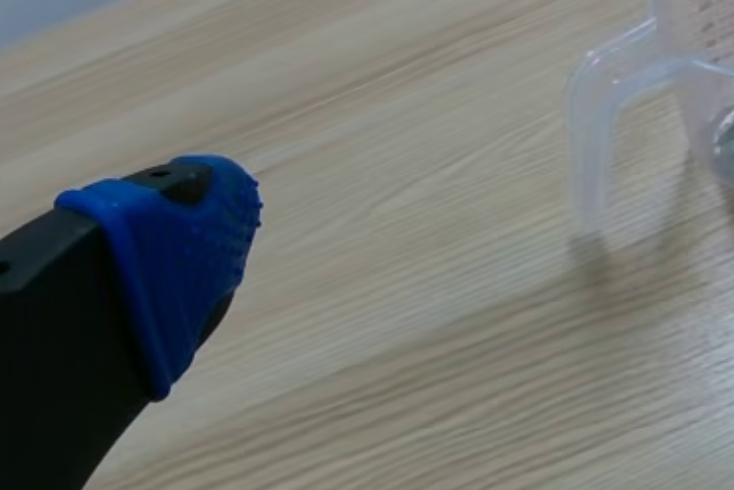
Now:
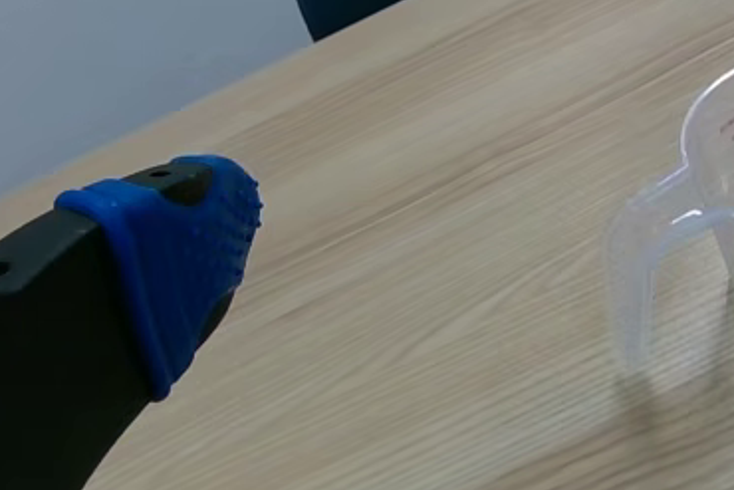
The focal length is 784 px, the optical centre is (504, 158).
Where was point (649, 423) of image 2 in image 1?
[599, 277]
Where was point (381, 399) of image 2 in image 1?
[342, 252]
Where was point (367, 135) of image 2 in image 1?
[342, 13]
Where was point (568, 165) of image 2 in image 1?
[539, 45]
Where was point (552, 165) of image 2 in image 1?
[523, 44]
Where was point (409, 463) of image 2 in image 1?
[365, 309]
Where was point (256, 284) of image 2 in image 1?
[224, 148]
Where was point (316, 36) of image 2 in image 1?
out of view
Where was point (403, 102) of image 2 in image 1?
out of view
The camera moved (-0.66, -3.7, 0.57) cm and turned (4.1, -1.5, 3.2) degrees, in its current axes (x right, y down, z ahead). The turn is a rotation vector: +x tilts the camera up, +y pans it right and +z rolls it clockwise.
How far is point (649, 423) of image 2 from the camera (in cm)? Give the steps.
Same point in image 1: (599, 277)
Lens distortion: small
With the camera's turn undone = (599, 277) rotated by (-4.1, 1.5, -3.2) degrees = (630, 329)
Parallax in y = 329 - 423 = -94 px
Pixels from centre = 329 - 158 = 171 px
Depth = (focal length * move down - pixels from centre * move ahead) / parallax = (784 * (-3.7) - 171 * 0.57) / (-94) = (-2900.8 - 97.47) / (-94) = -2998.27 / (-94) = 31.9 cm
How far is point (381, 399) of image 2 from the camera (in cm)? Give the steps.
Same point in image 1: (342, 252)
Lens distortion: small
With the camera's turn undone = (342, 252) rotated by (-4.1, 1.5, -3.2) degrees = (369, 317)
Parallax in y = 317 - 399 = -82 px
Pixels from centre = 317 - 158 = 159 px
Depth = (focal length * move down - pixels from centre * move ahead) / parallax = (784 * (-3.7) - 159 * 0.57) / (-82) = (-2900.8 - 90.63) / (-82) = -2991.43 / (-82) = 36.5 cm
